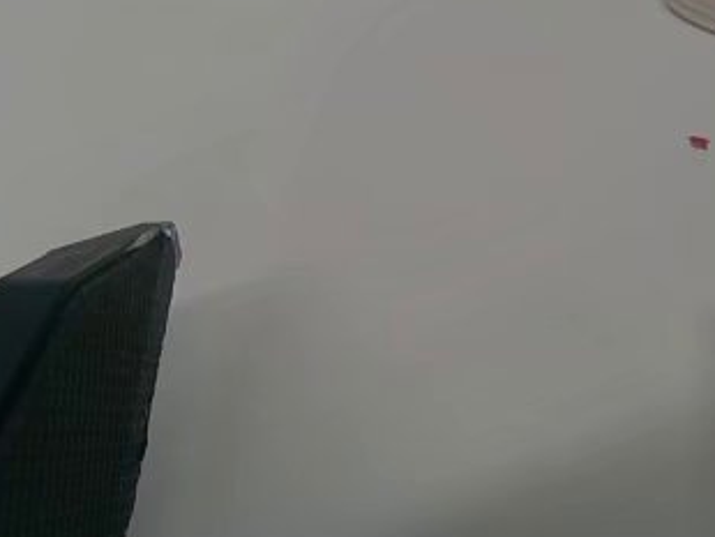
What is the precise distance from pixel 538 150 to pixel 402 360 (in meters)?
0.041

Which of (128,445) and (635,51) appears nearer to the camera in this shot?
(128,445)

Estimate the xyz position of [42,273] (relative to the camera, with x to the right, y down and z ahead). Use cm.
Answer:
(-2.8, 0.0, 8.3)

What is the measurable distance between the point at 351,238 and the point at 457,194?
0.017m

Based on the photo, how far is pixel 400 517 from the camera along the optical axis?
0.339 ft

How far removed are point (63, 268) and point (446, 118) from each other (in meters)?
0.071

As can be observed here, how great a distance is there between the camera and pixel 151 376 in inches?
3.92

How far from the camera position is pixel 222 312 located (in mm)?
119

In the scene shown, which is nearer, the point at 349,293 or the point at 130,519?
the point at 130,519

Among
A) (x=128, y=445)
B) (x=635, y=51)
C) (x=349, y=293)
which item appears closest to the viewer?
(x=128, y=445)

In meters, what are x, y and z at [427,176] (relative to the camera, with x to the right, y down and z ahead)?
(0.010, -0.013, 0.131)

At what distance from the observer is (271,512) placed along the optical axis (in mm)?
104

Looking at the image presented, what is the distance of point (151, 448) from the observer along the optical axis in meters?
0.109

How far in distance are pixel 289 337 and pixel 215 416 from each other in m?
0.013

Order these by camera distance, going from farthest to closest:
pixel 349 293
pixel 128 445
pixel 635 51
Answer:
pixel 635 51 > pixel 349 293 > pixel 128 445

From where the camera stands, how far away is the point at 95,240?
3.82 inches

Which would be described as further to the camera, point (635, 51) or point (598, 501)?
point (635, 51)

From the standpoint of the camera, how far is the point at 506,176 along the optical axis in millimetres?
131

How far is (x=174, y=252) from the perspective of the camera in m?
0.103

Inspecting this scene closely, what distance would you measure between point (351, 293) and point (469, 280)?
0.015 metres

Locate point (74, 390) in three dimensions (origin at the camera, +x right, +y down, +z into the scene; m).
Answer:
(-0.023, 0.010, 0.078)

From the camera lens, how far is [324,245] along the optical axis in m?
0.124

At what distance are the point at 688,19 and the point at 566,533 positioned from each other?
9.4 cm
